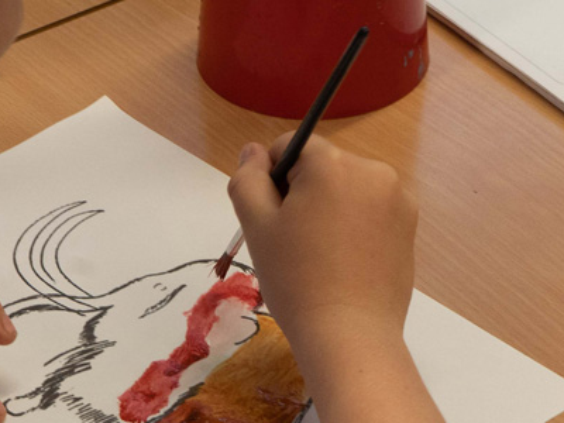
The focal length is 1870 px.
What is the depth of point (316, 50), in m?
1.076
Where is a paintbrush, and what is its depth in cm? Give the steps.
Pixel: (299, 138)
Edge pixels: (219, 274), (365, 27)
Apparent size = √((365 - 219)² + (274 - 27)²) = 287 px
True size ≈ 14.4 cm
Depth = focal length × true size / apparent size = 1870 × 14.4 / 287 = 93.8 cm
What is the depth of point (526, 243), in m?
1.011
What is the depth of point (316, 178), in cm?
92.2
